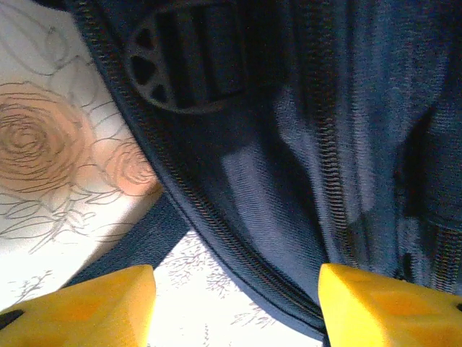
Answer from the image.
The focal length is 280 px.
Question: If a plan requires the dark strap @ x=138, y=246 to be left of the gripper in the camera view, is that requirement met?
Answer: yes

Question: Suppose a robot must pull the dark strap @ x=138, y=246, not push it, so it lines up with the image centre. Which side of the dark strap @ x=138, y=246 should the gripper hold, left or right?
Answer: right

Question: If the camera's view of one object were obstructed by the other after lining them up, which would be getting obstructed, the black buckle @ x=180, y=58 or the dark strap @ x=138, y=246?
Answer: the dark strap

